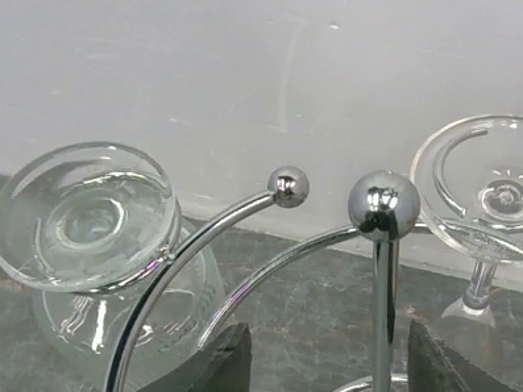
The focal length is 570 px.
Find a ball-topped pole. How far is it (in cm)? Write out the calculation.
Location: (384, 199)
Edges: (348, 206), (419, 206)
Size in the image = 419 - 348 = 71 px
Physical size ≈ 1.4 cm
Depth = focal length × physical size / size in the image = 570 × 1.4 / 71 = 11.2 cm
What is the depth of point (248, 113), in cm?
43.0
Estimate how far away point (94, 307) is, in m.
0.192
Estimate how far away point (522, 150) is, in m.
0.206
